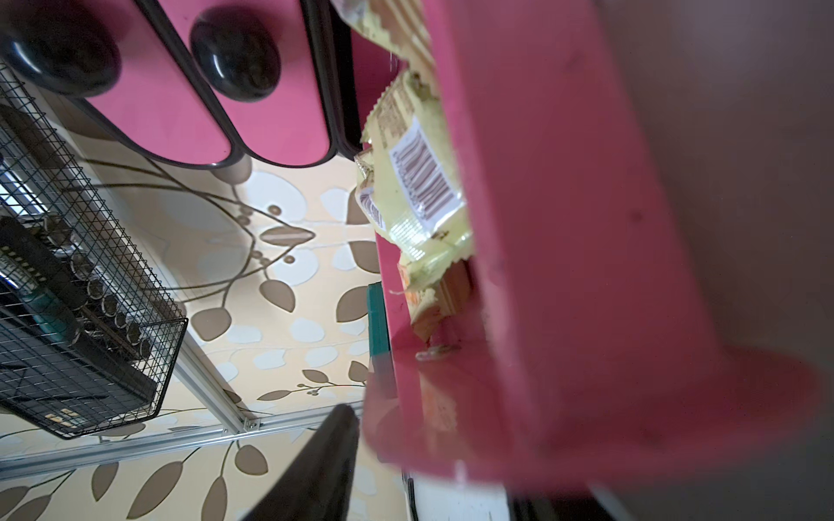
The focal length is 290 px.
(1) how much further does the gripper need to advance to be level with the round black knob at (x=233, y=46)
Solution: approx. 7.3 centimeters
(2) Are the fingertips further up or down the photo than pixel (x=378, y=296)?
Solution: down
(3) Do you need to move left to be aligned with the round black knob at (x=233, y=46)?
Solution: yes
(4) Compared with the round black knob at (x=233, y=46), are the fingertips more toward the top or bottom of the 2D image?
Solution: bottom
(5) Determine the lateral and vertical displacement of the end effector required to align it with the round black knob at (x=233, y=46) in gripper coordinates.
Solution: 7.5 centimeters to the left / 10.5 centimeters up
